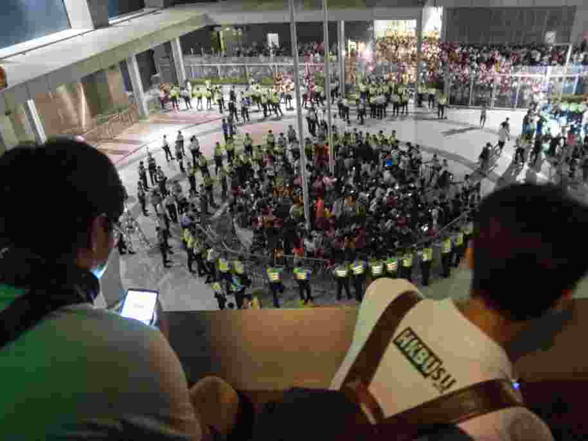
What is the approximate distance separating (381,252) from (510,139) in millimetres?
11217

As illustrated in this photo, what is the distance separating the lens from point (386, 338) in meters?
1.33

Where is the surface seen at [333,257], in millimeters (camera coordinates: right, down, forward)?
(918, 871, 10803)

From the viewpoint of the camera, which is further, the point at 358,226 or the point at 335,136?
the point at 335,136

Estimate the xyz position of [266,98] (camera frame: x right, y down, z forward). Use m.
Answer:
(-1.31, -5.92, 22.60)

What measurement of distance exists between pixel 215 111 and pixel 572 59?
61.6 feet

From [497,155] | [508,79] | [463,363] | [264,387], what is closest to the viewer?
[463,363]

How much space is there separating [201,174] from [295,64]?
26.8 ft

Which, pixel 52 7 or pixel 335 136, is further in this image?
pixel 52 7

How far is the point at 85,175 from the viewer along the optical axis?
124 cm

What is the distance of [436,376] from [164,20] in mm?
28795

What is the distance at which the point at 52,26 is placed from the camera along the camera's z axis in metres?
24.5

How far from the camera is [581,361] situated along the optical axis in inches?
87.6

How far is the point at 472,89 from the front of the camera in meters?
21.7

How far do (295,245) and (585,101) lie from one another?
16.1 m

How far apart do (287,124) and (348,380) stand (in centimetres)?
2133

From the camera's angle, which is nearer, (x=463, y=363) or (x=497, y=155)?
(x=463, y=363)

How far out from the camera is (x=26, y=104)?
17153 millimetres

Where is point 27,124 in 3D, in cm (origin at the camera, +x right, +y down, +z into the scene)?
(-1064, -381, 1881)

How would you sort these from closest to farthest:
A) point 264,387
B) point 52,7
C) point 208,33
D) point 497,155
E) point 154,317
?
1. point 264,387
2. point 154,317
3. point 497,155
4. point 52,7
5. point 208,33

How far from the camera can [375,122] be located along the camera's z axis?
21454mm

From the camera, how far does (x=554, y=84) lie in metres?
20.1

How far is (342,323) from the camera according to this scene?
252 centimetres
